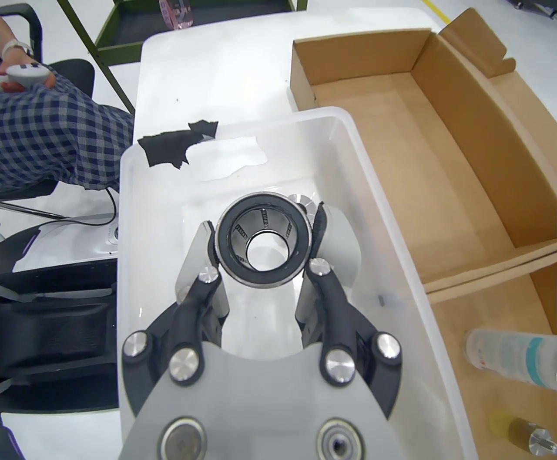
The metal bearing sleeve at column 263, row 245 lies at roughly 23.7 cm from the camera.
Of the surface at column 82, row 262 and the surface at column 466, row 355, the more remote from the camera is the surface at column 82, row 262.
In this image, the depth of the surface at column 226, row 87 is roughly 32.7 cm.
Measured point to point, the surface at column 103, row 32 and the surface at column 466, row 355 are 114.6 cm apart.
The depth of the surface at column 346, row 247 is 9.7 cm.
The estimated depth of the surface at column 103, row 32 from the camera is 63.0 cm.
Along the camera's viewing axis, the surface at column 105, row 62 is 60.6 cm out.
